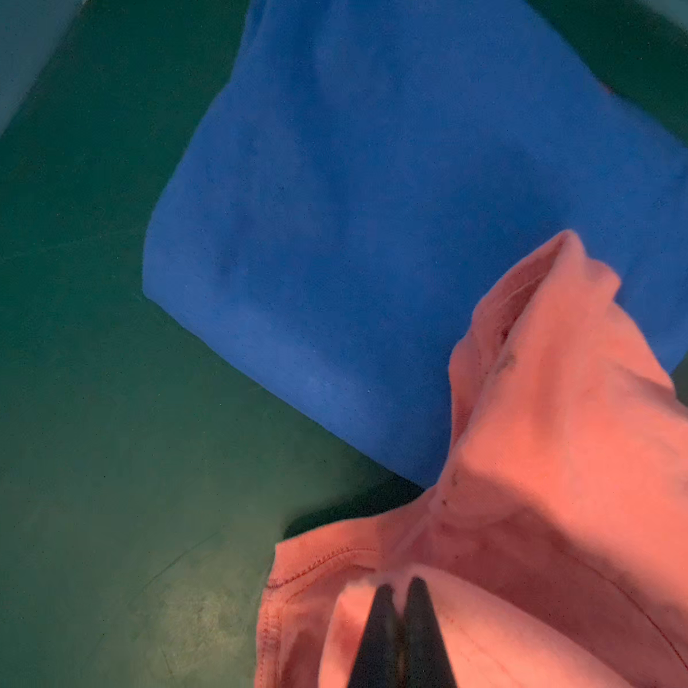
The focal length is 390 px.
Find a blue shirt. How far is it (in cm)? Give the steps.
Position in the image: (390, 208)
Edge pixels: (309, 416), (562, 38)
Apparent span = √((562 − 309)² + (416 − 38)²) = 455 px
True span ≈ 20.7 cm
Distance = focal length × true span ÷ apparent span = 390 × 20.7 ÷ 455 = 17.7 cm
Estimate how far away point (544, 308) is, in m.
0.138
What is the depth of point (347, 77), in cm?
17.9
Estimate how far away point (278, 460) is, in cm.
21.7
